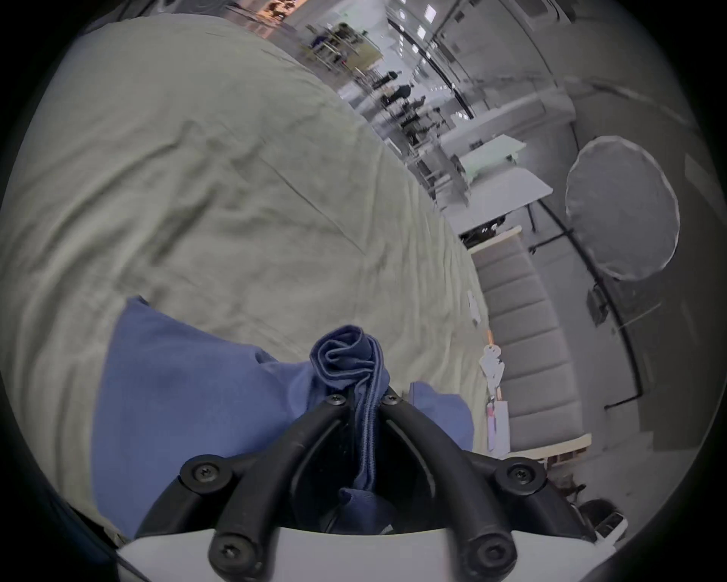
How far does point <202, 214> lie from the point of view of this shot? Answer in cm. Answer in a sentence.
It's 12 centimeters away.
what's the real distance point <202, 214> to point <439, 179>
Answer in cm. Answer in a sentence.
My estimate is 535 centimeters.
What is the distance between the camera and point <436, 118>? Answer in cm. Tell me briefly.
Somewhere near 523 centimeters.
